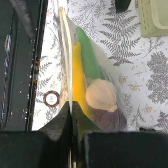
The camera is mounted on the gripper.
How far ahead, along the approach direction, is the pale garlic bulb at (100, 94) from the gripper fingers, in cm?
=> 3.9 cm
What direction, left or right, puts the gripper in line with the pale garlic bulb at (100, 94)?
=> right
